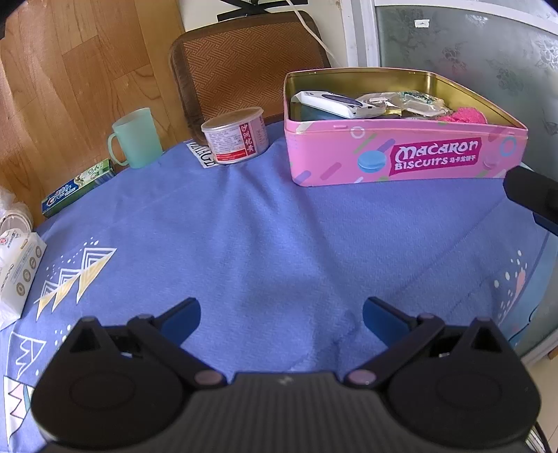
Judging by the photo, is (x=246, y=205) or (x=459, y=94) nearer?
(x=246, y=205)

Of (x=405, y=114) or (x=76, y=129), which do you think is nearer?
(x=405, y=114)

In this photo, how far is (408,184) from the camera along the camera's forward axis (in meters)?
0.237

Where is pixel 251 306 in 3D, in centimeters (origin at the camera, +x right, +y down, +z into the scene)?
(-2.3, 4.6, 17.0)

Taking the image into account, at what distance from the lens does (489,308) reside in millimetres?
136

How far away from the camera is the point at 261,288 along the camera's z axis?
180 millimetres

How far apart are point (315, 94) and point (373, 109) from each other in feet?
0.271

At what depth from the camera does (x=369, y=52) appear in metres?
0.498

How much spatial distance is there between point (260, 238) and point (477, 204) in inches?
8.44

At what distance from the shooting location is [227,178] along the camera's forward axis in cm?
29.0

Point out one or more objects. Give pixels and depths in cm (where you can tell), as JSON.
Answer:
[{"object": "pink macaron biscuit tin", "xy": [401, 157], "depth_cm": 22.2}, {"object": "round lidded can", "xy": [237, 136], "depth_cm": 29.3}, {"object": "toothpaste box", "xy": [78, 186], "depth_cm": 38.2}, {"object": "white tissue pack", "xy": [338, 103], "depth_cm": 27.1}, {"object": "mint green mug", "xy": [136, 139], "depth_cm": 38.0}, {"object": "white packet", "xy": [17, 275]}]

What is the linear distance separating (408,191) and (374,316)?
0.159 meters

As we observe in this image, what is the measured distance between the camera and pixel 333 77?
41.7cm

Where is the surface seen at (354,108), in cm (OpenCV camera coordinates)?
(7.8, -15.0, 26.6)

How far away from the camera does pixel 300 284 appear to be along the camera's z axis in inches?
6.97

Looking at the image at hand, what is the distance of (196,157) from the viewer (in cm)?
35.8

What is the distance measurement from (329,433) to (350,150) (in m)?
0.222
